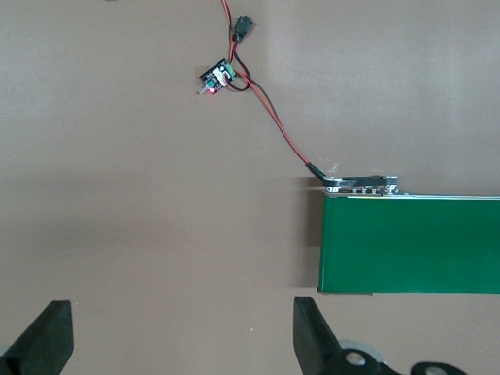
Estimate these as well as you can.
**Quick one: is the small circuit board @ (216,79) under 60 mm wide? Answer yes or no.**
yes

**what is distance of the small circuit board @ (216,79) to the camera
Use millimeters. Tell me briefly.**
The z-distance from the camera to the small circuit board @ (216,79) is 588 mm.

